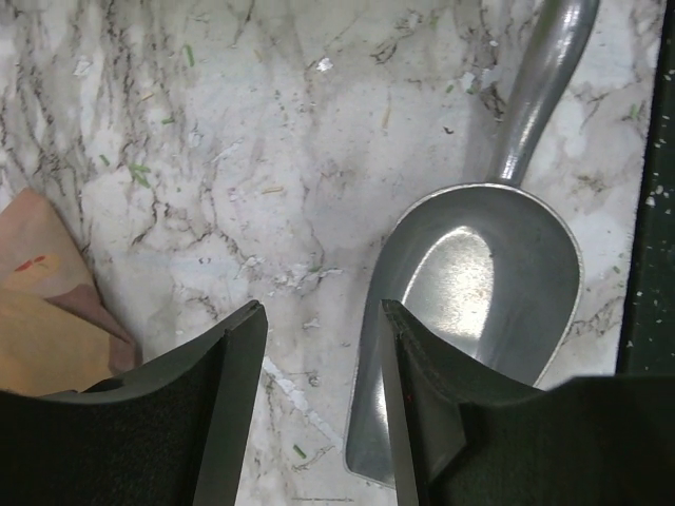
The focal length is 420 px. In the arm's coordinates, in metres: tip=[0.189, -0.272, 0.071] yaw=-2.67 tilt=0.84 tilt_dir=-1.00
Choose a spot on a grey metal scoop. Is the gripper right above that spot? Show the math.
Grey metal scoop: at (481, 260)
Spot straight below the gripper: (338, 290)
Offset right in the image ~ 0.068 m
Offset up in the image ~ 0.015 m
Image right, in the arm's axes = (cos(yaw), sin(yaw)) = (cos(-2.67), sin(-2.67)) = (-0.891, -0.454)
Image up, in the arm's axes = (-sin(yaw), cos(yaw)) = (0.454, -0.891)
Move = offset right * image right + offset up * image up = 0.068 * (-0.891, -0.454) + 0.015 * (0.454, -0.891) = (-0.054, -0.044) m
New position = tip + move = (0.189, -0.272) + (-0.054, -0.044) = (0.135, -0.316) m
Length of the move = sqrt((-0.054)**2 + (-0.044)**2) = 0.070 m
Lined up (within 0.02 m)? 0.070 >= 0.02, so no
